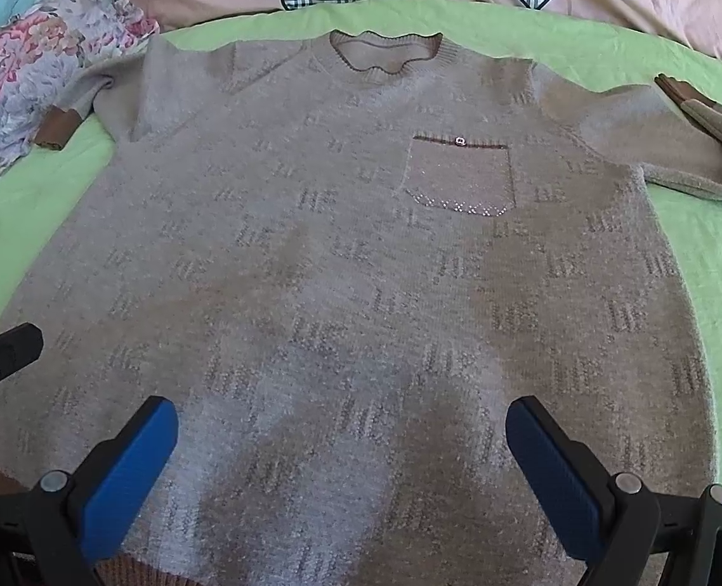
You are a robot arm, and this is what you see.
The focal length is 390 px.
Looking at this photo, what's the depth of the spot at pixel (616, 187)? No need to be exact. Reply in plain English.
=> About 23cm from the camera.
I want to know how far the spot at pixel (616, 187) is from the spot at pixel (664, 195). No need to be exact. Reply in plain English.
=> approx 6cm
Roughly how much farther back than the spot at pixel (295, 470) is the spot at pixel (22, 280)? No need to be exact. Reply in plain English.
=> Something like 9cm.
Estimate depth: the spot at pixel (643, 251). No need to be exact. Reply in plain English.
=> Depth: 19cm.
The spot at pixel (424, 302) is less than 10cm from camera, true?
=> no
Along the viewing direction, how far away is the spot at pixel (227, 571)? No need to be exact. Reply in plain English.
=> I'd estimate 13cm.
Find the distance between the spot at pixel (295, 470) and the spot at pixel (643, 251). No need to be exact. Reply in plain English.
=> I'd say 23cm.
